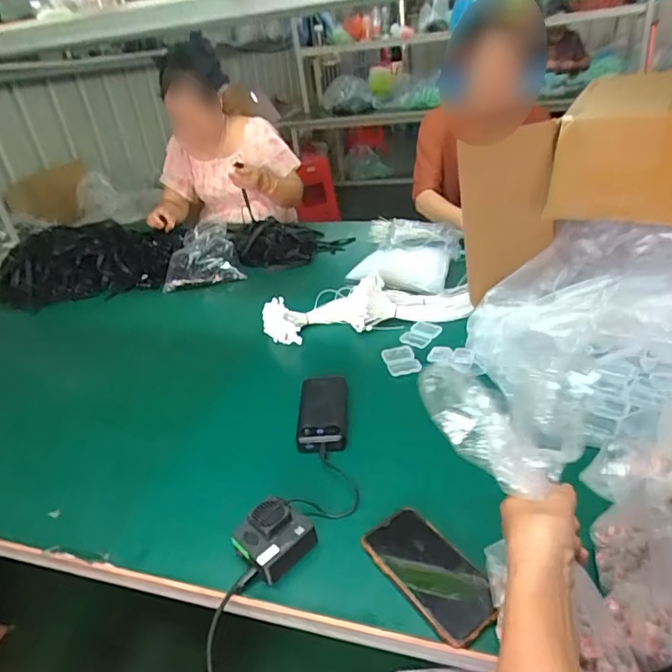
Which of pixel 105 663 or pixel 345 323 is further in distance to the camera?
pixel 105 663

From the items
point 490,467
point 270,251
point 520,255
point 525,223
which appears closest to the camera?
point 490,467

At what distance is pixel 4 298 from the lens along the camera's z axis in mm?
1400

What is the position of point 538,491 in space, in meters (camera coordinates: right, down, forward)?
(0.173, 0.132, 0.429)

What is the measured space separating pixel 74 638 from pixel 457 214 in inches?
56.81

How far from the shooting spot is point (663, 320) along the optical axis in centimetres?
78.2

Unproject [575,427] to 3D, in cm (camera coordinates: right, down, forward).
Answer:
(34.1, 13.1, 71.7)

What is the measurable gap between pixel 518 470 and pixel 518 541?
0.07 m

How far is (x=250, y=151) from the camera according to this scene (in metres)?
1.84

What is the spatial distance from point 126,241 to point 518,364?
1201 mm

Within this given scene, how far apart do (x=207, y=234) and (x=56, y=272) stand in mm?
427

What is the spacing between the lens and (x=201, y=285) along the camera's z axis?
4.422 feet

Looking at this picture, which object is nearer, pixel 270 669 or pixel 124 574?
pixel 124 574

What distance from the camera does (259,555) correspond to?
57.4 centimetres

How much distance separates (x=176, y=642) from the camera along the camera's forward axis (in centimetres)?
123.0

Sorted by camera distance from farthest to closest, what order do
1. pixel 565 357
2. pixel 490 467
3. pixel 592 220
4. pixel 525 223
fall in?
pixel 525 223
pixel 592 220
pixel 565 357
pixel 490 467

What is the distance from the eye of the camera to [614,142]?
785mm

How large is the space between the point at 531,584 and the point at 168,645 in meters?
1.18

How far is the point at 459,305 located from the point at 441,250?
237mm

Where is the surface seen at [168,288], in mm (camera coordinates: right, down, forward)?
(-449, -126, 1349)

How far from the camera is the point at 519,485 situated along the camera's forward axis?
0.43m

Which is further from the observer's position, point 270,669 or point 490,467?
point 270,669

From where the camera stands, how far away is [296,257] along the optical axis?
142.3 centimetres
